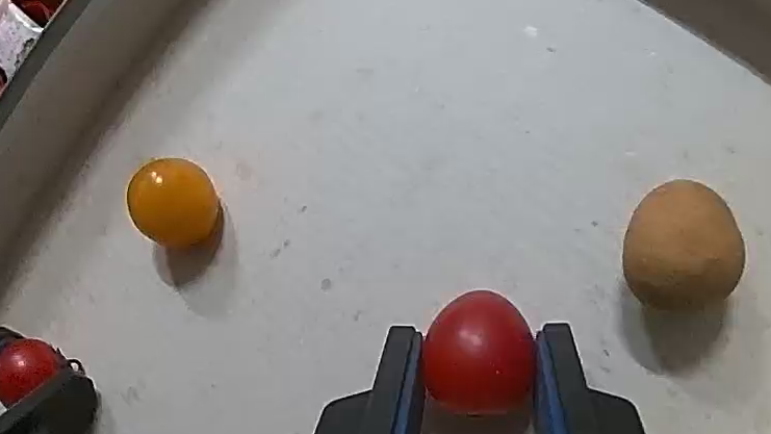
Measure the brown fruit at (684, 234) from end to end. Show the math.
True size ≈ 2.4 cm
Edge pixels: (684, 179), (684, 310)
Size in the image = 310 - 179 = 131 px
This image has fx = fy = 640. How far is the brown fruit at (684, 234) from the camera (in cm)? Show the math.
Depth = focal length × true size / size in the image = 640 × 2.4 / 131 = 11.7 cm
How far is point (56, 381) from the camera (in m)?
0.129
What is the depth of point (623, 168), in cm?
13.8
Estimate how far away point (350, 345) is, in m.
0.137
